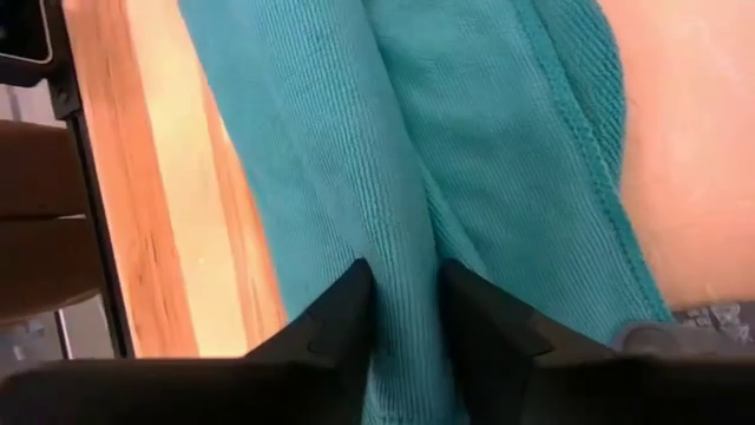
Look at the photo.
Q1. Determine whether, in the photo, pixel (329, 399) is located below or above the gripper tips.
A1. Below.

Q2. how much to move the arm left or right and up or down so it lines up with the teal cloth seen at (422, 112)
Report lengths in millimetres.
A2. Right 3 mm, up 44 mm.

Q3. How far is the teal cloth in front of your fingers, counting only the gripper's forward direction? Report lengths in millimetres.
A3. 21 mm.

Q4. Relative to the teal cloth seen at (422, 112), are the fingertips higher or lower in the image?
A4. Lower.

